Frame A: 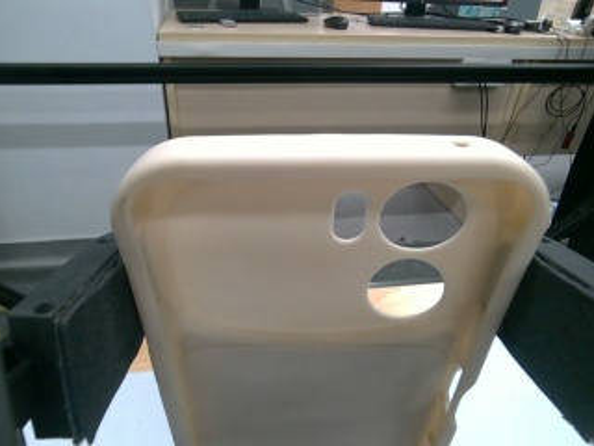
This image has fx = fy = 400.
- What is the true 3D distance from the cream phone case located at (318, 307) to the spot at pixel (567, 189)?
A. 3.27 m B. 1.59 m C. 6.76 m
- B. 1.59 m
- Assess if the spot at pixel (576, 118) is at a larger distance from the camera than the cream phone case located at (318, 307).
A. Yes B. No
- A. Yes
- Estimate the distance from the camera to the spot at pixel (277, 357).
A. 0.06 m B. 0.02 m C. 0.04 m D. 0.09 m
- D. 0.09 m
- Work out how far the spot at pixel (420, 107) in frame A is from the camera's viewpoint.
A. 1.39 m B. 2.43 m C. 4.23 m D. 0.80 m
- A. 1.39 m
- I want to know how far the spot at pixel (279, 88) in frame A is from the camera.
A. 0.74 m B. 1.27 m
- B. 1.27 m
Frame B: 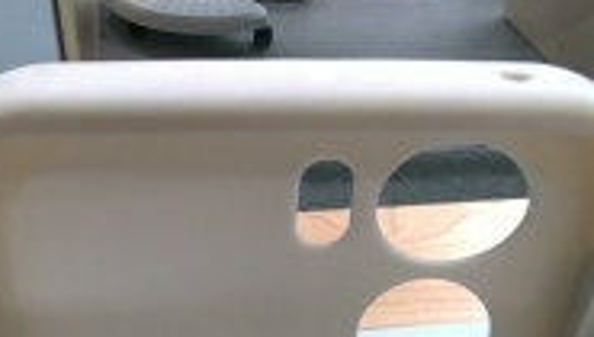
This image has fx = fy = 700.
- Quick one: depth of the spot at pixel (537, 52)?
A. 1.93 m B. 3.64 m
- A. 1.93 m
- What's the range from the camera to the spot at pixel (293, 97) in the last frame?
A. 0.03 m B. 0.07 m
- B. 0.07 m
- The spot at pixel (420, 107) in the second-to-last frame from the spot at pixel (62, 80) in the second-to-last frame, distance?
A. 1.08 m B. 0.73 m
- A. 1.08 m
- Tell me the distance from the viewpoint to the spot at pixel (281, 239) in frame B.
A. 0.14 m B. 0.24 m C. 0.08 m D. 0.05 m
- C. 0.08 m
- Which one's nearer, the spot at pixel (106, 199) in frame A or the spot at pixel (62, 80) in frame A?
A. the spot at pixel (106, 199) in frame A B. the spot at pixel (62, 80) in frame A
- B. the spot at pixel (62, 80) in frame A
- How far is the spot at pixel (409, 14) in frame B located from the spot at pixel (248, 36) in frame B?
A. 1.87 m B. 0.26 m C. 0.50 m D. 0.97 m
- C. 0.50 m
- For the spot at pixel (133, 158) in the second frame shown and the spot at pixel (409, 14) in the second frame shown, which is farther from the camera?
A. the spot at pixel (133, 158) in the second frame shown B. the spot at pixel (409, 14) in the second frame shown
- B. the spot at pixel (409, 14) in the second frame shown
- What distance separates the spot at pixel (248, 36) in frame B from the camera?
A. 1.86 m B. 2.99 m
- A. 1.86 m
